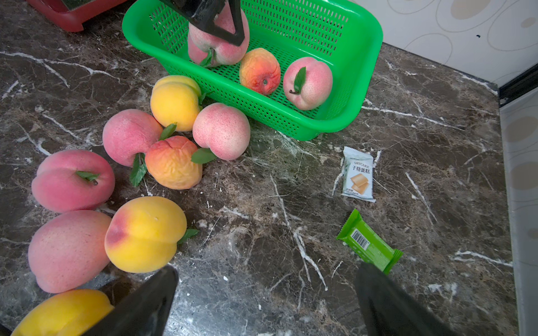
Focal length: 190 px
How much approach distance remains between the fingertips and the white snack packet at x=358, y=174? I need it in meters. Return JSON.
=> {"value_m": 0.210}
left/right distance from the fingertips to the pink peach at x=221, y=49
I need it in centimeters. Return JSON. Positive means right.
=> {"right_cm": -7.4}
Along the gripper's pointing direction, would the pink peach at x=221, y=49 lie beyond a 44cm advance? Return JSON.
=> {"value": false}
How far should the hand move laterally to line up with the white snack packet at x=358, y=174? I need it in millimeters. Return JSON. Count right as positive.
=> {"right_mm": 146}
